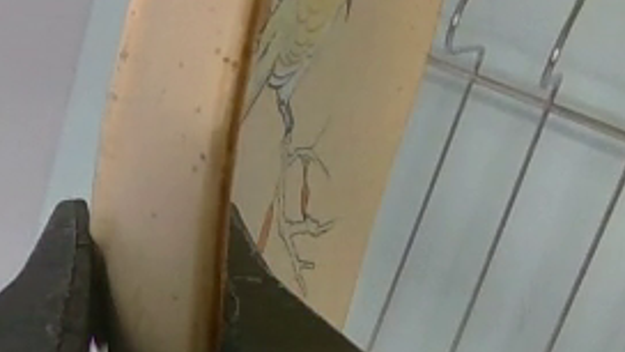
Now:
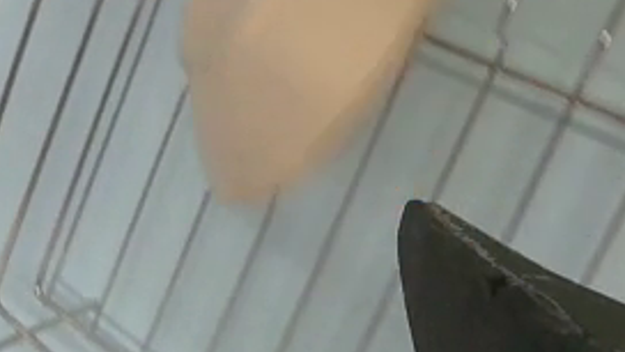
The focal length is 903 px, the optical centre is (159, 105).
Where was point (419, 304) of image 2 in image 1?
on the gripper
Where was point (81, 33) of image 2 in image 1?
hidden
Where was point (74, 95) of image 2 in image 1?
hidden
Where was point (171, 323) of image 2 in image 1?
out of view
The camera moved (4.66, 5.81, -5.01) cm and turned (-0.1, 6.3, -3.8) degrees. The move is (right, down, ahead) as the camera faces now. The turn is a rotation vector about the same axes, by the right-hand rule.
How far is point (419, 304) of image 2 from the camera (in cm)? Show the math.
Same point in image 1: it moves with the camera, so can't triangulate
Depth ≈ 13.9 cm
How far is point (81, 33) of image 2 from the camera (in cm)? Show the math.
Same point in image 1: hidden, so can't triangulate
Depth ≈ 45.4 cm
